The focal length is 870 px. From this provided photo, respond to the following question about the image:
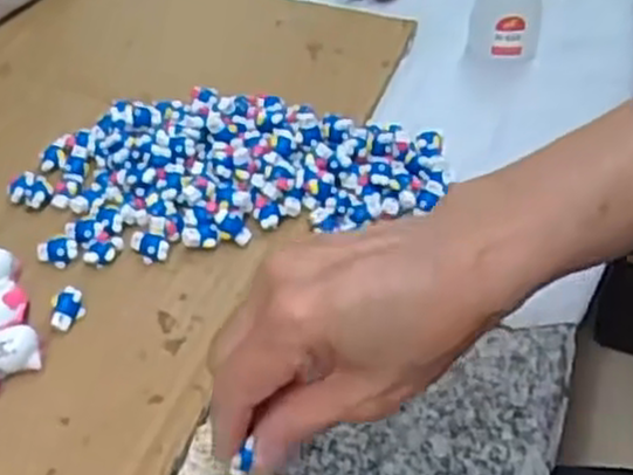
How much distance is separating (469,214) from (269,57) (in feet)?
0.97

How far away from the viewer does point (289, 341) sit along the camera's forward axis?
1.030 ft

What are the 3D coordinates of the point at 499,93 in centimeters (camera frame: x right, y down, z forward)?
(11.9, -9.7, 58.0)

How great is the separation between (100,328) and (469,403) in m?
0.18

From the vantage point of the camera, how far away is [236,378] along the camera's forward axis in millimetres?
338

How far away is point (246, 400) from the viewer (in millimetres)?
337

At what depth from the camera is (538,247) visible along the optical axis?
331 mm

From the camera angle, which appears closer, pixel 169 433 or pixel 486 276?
pixel 486 276

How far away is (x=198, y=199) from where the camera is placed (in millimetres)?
480

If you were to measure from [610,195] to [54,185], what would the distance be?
30.4cm

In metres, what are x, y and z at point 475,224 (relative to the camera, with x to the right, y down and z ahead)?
(0.058, -0.006, 0.334)

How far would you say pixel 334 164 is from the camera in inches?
19.69

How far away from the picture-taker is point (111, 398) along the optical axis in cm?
41.7

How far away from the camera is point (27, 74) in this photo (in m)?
0.58

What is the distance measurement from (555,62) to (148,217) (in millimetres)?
299

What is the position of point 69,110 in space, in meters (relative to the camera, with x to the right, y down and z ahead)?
(-0.164, -0.084, 0.560)

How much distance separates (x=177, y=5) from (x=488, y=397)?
14.30 inches

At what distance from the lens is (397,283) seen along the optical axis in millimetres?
323

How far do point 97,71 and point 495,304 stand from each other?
0.36 meters
